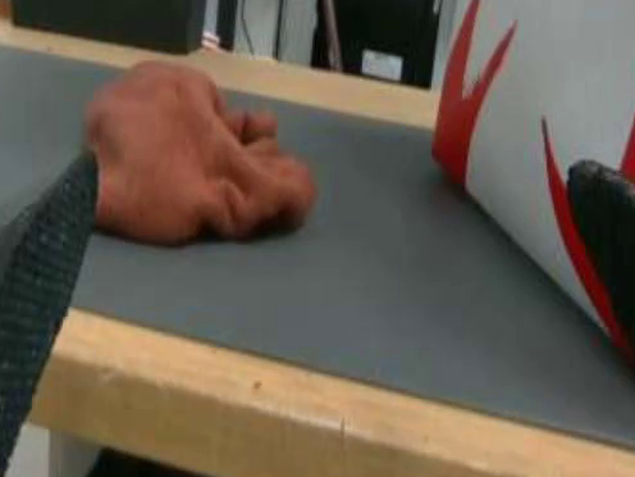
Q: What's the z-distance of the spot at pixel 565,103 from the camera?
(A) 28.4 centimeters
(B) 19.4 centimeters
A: A
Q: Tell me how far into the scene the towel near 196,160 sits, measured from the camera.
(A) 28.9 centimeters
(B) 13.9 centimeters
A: A
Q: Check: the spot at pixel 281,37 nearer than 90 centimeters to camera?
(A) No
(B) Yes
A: A
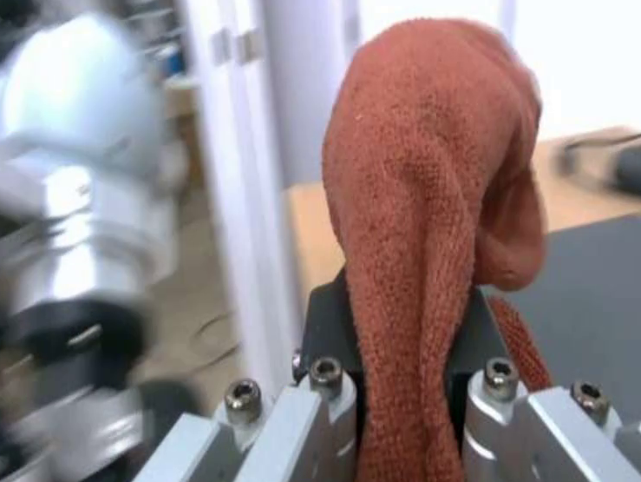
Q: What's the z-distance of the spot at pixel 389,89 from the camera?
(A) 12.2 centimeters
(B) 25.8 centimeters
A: A
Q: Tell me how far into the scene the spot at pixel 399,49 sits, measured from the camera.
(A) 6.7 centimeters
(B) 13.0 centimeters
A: B
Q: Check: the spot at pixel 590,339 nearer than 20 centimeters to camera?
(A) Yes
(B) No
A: B
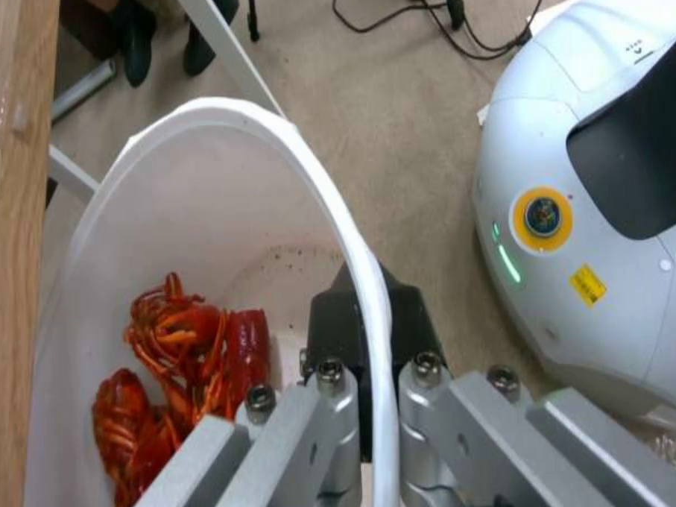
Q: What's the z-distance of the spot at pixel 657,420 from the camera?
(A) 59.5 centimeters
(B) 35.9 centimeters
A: A
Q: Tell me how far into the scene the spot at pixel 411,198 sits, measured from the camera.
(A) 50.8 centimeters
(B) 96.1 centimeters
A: B
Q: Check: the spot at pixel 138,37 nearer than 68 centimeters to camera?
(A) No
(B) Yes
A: A
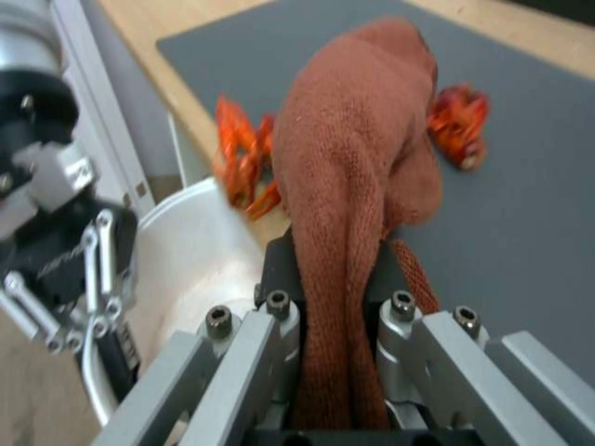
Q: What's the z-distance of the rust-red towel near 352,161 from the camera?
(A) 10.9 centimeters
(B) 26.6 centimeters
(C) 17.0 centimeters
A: A
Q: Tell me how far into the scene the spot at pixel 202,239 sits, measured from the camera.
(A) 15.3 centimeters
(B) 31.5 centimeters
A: B
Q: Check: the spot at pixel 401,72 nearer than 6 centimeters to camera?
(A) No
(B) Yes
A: A
